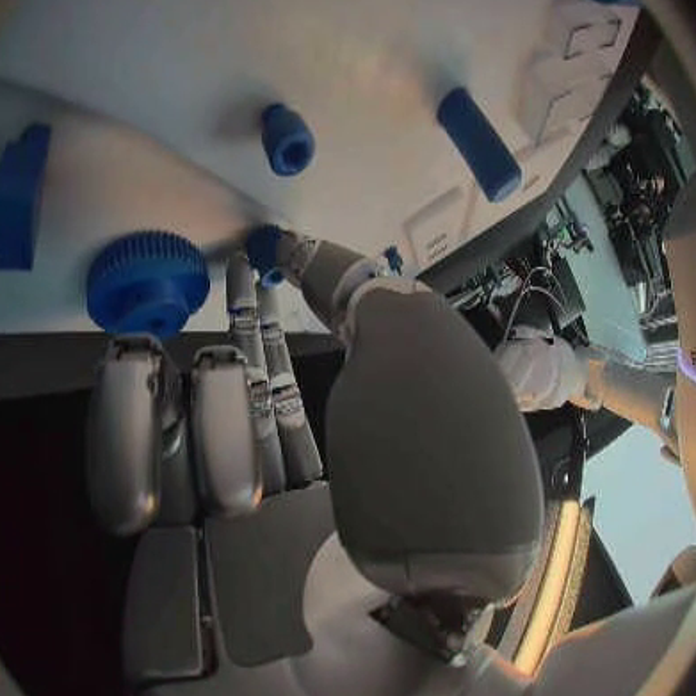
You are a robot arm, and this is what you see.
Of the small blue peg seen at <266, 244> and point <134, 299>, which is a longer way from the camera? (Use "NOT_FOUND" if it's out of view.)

The small blue peg seen at <266, 244>.

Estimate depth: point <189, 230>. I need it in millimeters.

Looks like 87 mm.

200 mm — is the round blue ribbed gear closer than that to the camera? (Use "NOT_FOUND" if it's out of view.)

Yep

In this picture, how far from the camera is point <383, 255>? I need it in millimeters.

Point <383, 255> sits about 214 mm away.

